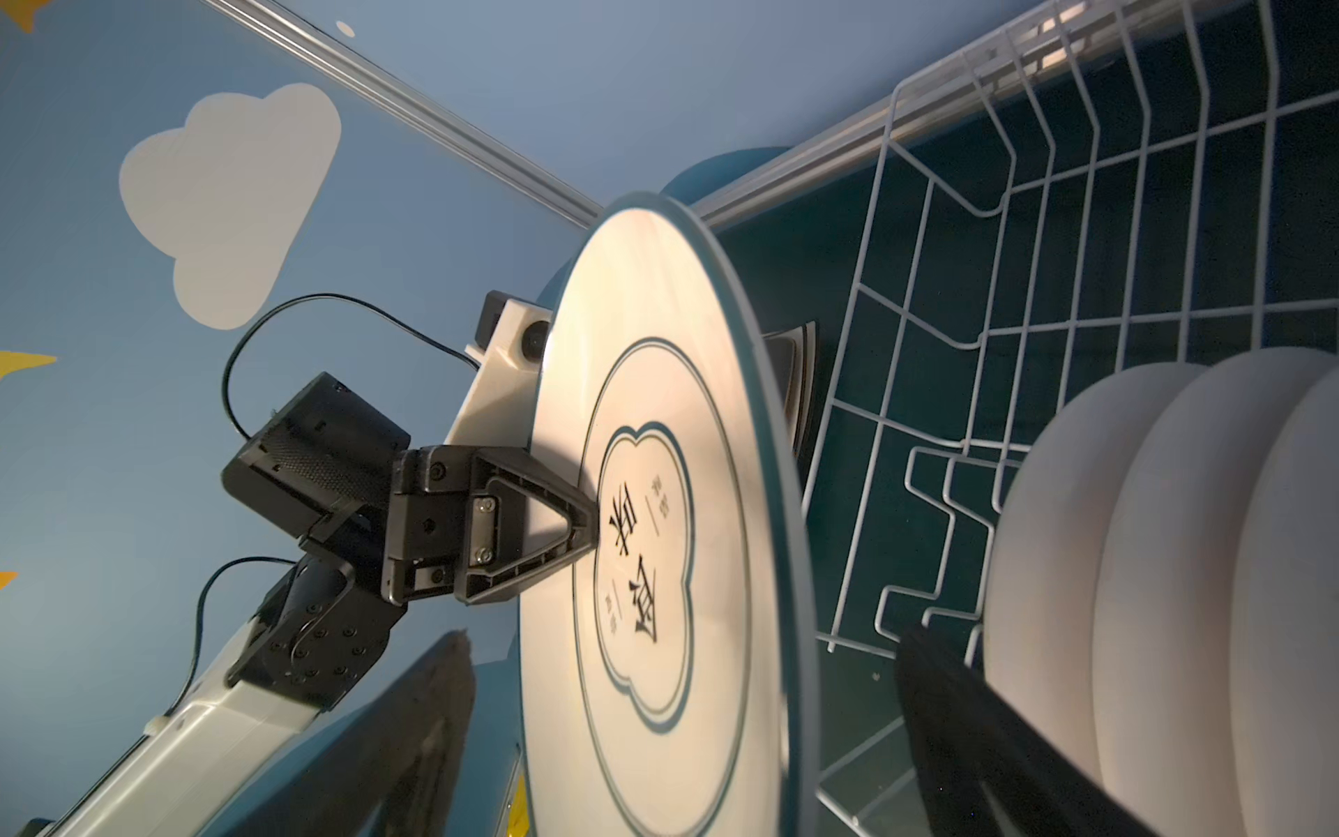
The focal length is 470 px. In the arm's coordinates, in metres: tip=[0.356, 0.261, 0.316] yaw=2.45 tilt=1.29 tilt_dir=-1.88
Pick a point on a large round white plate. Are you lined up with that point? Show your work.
Large round white plate: pixel (667, 635)
Spot straight below the gripper: (715, 656)
Offset right in the image ≈ -0.024 m
Offset up in the image ≈ 0.007 m
Image right, in the arm's axes = (cos(yaw), sin(yaw)) = (cos(2.45), sin(2.45)) = (-0.770, 0.638)
Image up, in the arm's axes = (-sin(yaw), cos(yaw)) = (-0.638, -0.770)
Move = offset right · image right + offset up · image up = -0.024 · (-0.770, 0.638) + 0.007 · (-0.638, -0.770) = (0.014, -0.021) m
Target = tip + move = (0.356, 0.261) + (0.014, -0.021) = (0.370, 0.240) m
Length of the move = √(0.014² + (-0.021)²) = 0.025 m
Lined up (within 0.02 m)? 0.025 ≥ 0.02, so no
